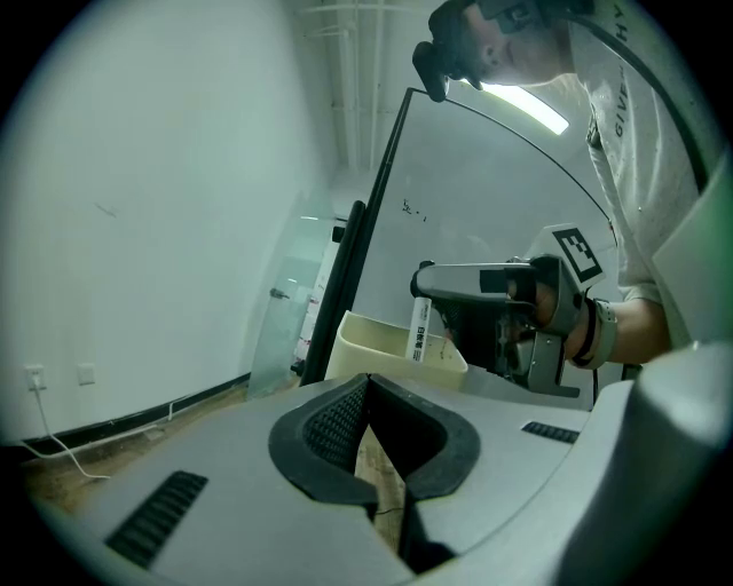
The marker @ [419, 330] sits 149mm from the camera.
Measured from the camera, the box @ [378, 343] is 179mm away.
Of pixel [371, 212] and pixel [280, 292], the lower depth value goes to pixel [371, 212].
